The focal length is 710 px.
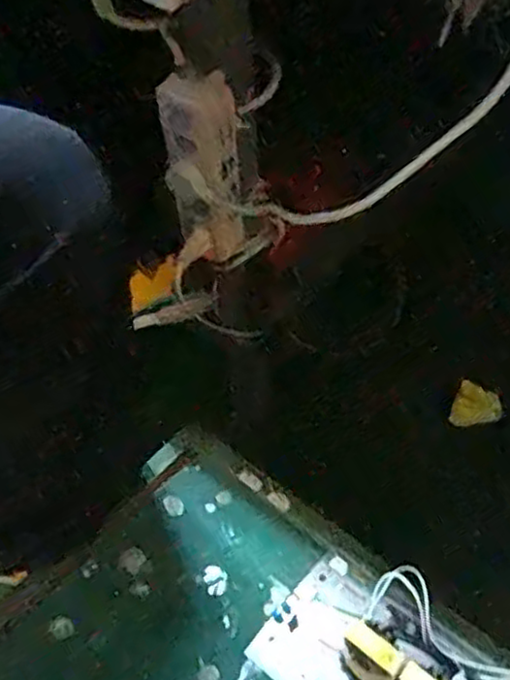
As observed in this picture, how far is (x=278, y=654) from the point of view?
56.4 cm

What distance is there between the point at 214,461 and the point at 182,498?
4.6cm

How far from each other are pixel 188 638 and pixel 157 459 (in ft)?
0.565

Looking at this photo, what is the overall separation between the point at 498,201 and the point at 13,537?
2.116ft

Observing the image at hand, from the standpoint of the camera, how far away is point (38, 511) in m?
0.675

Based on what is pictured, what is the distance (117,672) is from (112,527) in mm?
129

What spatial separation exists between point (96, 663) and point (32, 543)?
0.130 m

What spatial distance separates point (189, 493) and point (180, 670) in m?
0.158

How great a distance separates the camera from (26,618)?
601 millimetres

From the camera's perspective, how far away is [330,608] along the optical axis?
1.900 ft

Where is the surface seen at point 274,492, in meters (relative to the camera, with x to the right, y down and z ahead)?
(0.019, 0.139, 0.637)

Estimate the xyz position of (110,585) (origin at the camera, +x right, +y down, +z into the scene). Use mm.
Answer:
(-127, 216, 618)

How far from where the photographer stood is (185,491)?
0.665 m

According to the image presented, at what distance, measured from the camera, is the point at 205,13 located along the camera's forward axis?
529 millimetres

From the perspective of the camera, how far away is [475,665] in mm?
538

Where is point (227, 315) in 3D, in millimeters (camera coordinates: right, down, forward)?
(-30, -26, 814)

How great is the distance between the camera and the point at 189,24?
1.738ft

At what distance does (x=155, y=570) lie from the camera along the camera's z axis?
624 mm
